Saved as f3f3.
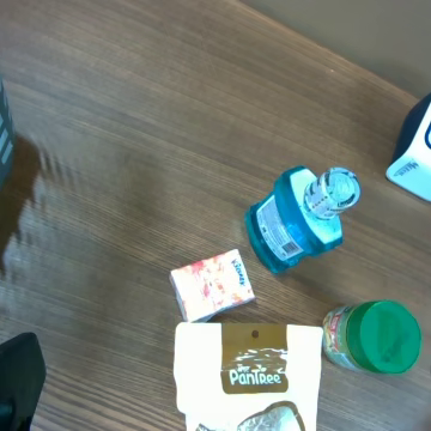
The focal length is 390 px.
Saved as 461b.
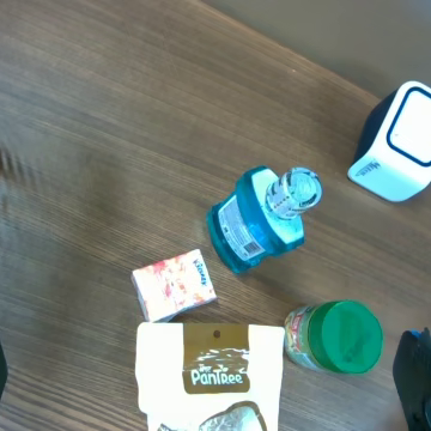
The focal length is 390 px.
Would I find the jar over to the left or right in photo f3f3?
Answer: right
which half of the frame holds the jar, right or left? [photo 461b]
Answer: right
